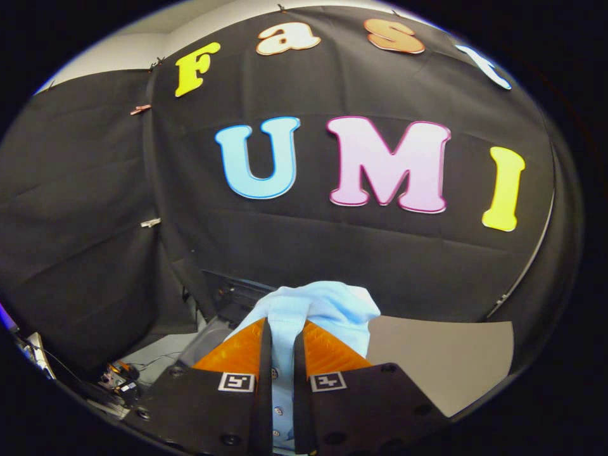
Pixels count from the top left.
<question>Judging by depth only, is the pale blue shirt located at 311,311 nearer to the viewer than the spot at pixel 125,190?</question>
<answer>yes</answer>
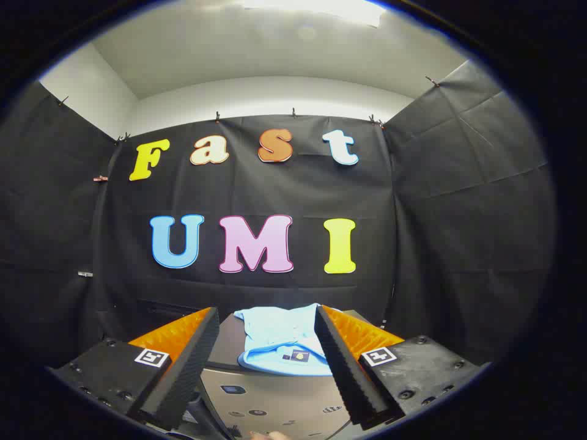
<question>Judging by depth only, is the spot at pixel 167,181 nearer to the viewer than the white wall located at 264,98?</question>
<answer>yes</answer>
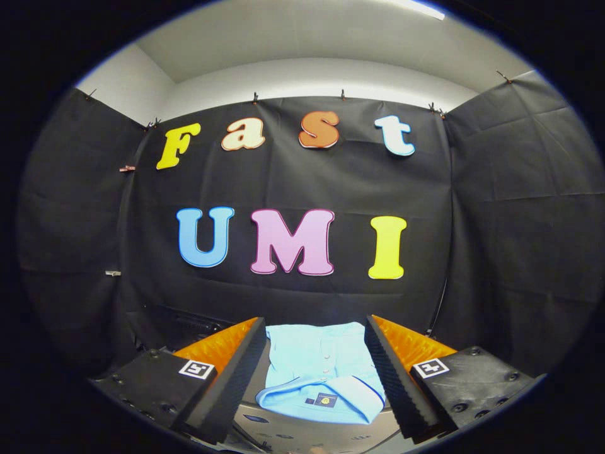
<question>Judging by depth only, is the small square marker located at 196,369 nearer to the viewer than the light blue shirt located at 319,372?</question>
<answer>yes</answer>
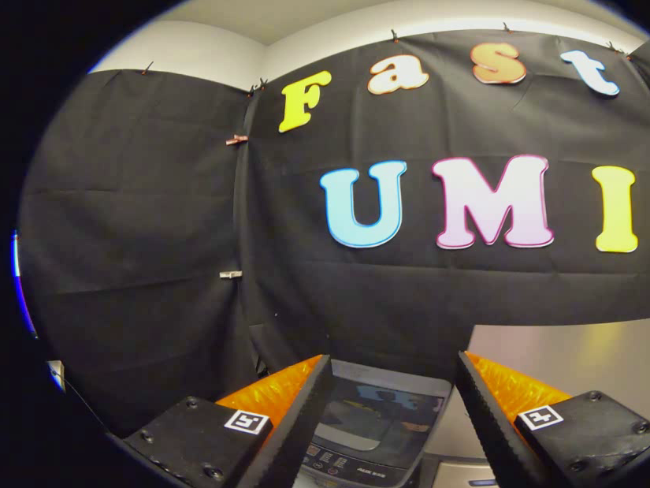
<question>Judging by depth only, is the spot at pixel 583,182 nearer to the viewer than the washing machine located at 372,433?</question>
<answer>no</answer>
